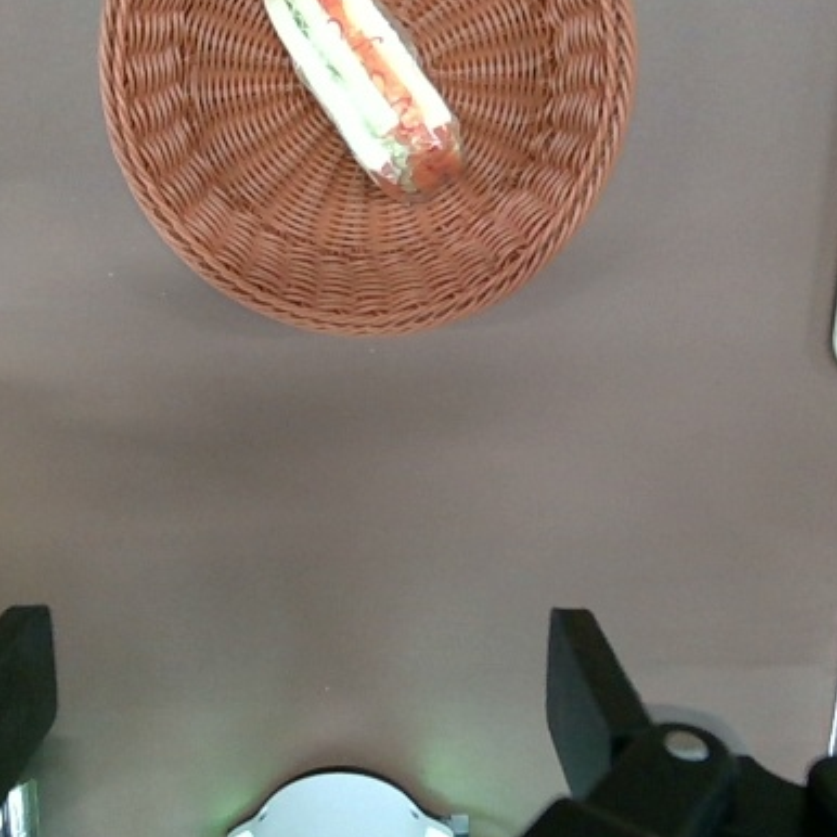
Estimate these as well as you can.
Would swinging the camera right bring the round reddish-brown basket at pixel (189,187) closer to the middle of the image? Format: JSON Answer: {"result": "no"}
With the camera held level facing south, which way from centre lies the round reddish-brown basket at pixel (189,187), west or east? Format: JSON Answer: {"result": "east"}
